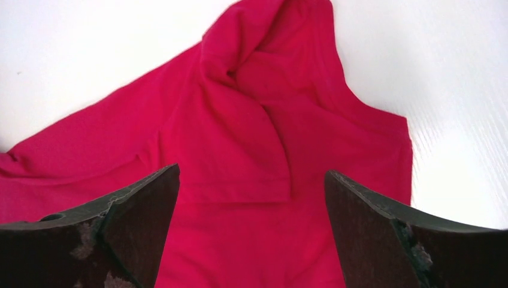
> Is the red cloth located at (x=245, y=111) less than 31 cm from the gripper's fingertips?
yes
